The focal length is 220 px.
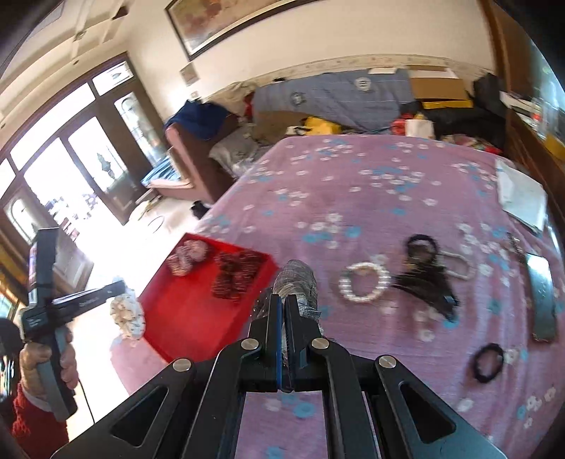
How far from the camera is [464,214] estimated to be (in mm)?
297

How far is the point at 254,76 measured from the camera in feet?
5.734

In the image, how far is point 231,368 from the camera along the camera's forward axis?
63mm

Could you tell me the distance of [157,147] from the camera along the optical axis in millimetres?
3035

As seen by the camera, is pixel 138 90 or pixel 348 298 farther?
pixel 138 90

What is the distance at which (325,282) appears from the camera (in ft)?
1.046

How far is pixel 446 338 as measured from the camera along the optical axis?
0.197 metres

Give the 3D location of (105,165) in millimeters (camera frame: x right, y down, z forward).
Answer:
(-2684, -1200, 2378)

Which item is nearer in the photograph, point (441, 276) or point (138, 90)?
point (441, 276)

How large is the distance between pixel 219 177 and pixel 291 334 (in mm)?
2043

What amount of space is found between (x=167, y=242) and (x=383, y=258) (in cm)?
214.6

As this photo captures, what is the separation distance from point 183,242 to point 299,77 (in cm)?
189.3

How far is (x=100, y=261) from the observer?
7.878 ft

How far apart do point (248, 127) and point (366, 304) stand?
1.981 m

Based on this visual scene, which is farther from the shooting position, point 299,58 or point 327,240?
point 299,58

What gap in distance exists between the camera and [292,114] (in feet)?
5.085

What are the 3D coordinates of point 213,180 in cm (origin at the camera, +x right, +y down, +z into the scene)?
(-61.7, -58.5, 190.4)

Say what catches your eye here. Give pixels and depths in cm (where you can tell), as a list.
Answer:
- grey-black scrunchie (296,279)
- phone (542,297)
- black hair tie (489,362)
- tray (184,318): 34.7 cm
- pearl bracelet (364,282)
- black hair clip (427,282): 23.3 cm
